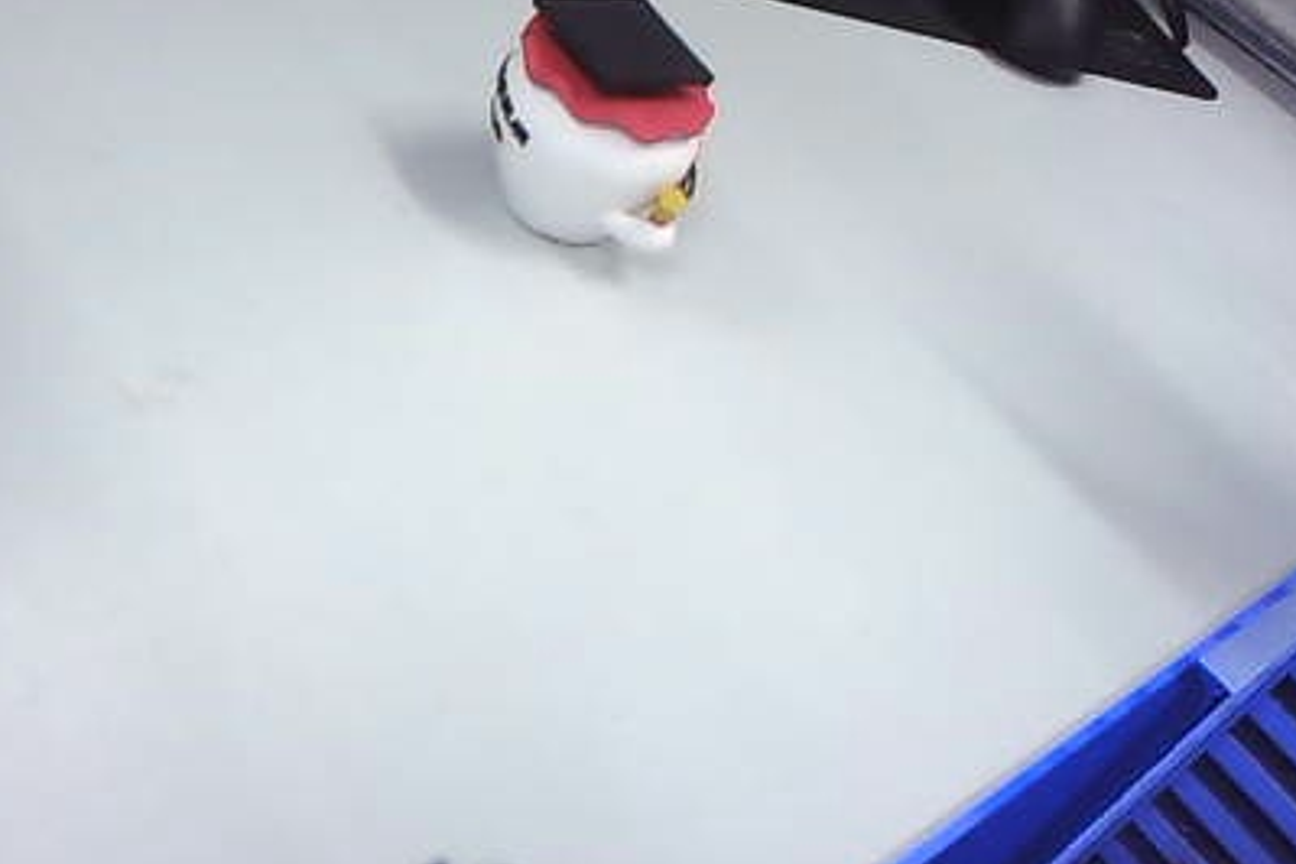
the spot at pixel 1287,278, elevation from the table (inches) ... 0
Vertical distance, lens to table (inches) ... 8
